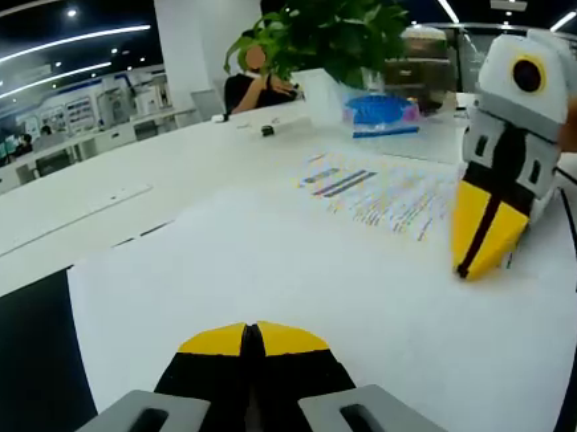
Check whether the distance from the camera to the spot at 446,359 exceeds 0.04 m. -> Yes
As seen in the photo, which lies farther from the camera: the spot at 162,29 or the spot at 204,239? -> the spot at 162,29
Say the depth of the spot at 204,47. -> It's about 2.582 m away.
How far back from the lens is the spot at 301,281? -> Around 0.158 m.
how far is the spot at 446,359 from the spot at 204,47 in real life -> They're about 3.265 m apart.
